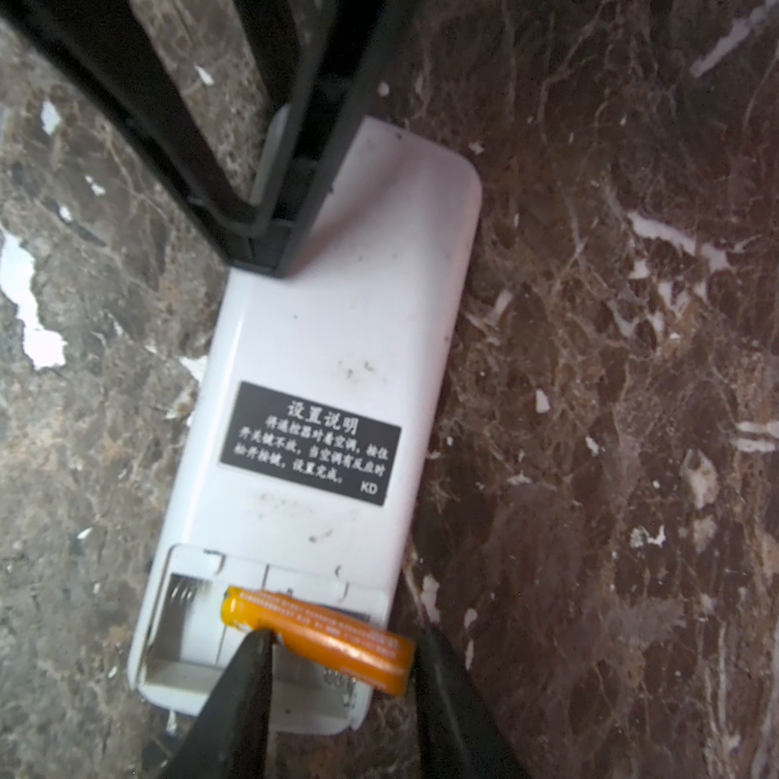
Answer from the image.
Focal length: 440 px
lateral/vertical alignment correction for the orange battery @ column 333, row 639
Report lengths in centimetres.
0.0 cm left, 0.6 cm up

